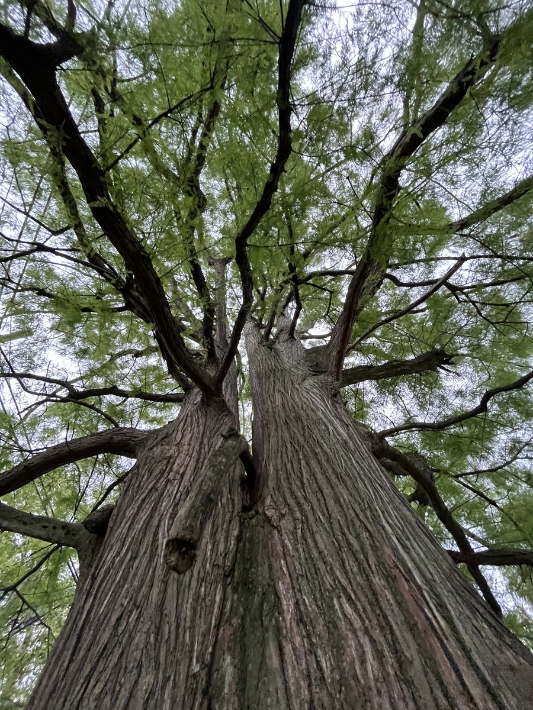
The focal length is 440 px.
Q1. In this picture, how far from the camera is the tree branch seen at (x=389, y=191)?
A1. roughly 14.9 ft

